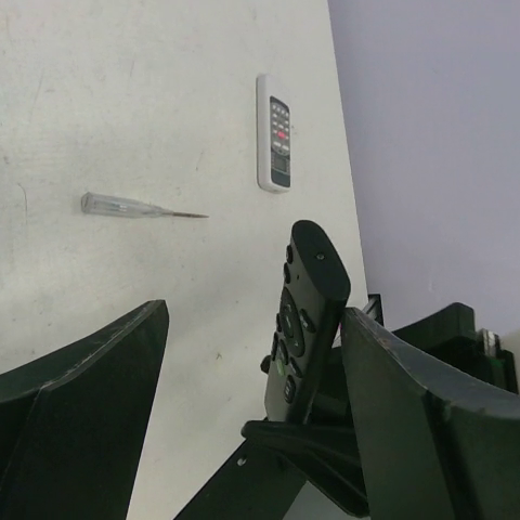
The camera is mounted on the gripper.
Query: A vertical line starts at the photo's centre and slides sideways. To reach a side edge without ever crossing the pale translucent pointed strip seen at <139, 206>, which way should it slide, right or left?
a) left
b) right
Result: b
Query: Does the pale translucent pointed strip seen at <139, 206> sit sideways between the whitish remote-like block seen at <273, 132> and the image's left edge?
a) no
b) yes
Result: b
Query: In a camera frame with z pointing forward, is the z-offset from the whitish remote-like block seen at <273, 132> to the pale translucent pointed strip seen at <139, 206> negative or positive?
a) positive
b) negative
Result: b
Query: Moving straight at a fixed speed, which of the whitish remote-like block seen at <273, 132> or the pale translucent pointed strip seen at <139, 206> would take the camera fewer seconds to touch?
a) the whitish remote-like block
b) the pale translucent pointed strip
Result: b
